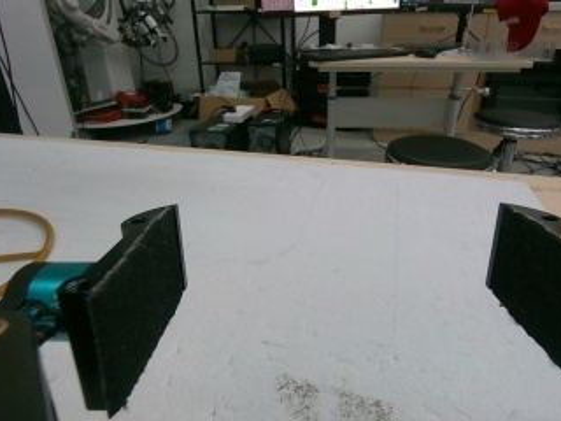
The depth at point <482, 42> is 4.7 ft.
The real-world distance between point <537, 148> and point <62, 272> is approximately 9.2 ft.
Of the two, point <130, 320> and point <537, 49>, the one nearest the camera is point <130, 320>.
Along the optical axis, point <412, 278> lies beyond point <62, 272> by 0.5 ft.
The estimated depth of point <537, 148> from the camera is 7.6 ft.
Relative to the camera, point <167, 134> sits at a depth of 9.3 ft.
